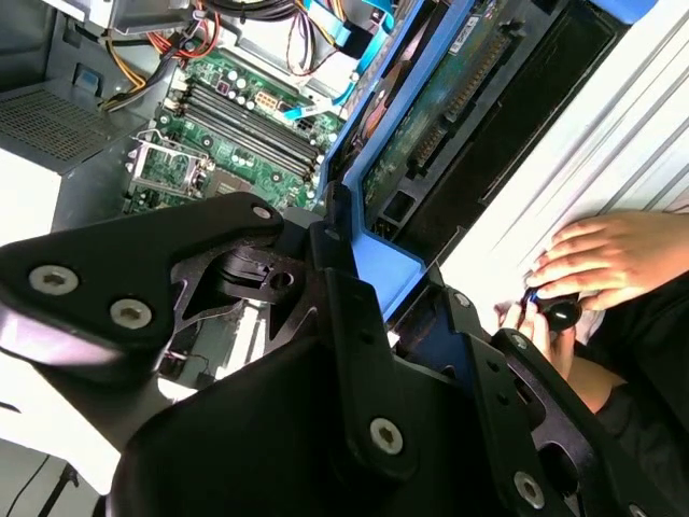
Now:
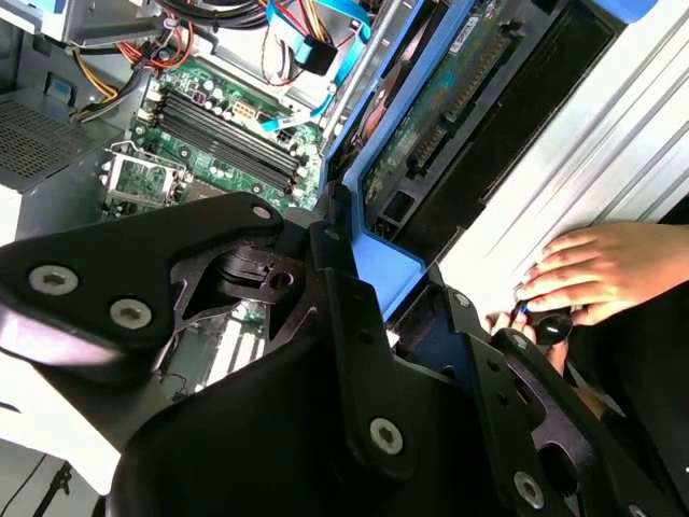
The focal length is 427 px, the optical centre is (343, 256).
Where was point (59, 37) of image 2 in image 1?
[106, 24]
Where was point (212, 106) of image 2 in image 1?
[235, 95]
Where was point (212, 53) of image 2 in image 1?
[236, 45]
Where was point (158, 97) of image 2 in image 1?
[184, 87]
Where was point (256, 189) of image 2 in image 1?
[276, 177]
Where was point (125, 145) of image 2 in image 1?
[150, 134]
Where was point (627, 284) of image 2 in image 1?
[636, 271]
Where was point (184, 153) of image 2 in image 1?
[207, 142]
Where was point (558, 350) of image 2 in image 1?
[567, 336]
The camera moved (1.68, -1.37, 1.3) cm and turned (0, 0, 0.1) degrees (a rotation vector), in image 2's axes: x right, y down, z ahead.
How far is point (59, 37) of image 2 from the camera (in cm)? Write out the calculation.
Same point in image 1: (106, 24)
Lens distortion: small
Without the rotation = (106, 24) rotated by (0, 0, -0.1) degrees = (106, 24)
Shift in x = 106 − 59 = 47 px
Pixels from centre = 106 − 343 = -237 px
Depth = (focal length × move right − pixels from centre × move ahead) / shift = (427 × 1.68 − (-237) × 1.3) / 47 = (717.36 − (-308.1)) / 47 = 1025.46 / 47 = 21.8 cm
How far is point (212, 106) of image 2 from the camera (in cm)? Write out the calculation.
Same point in image 1: (235, 95)
Lens distortion: small
Without the rotation = (235, 95) rotated by (0, 0, -0.1) degrees = (235, 95)
Shift in x = 235 − 212 = 23 px
Pixels from centre = 235 − 343 = -108 px
Depth = (focal length × move right − pixels from centre × move ahead) / shift = (427 × 1.68 − (-108) × 1.3) / 23 = (717.36 − (-140.4)) / 23 = 857.76 / 23 = 37.3 cm
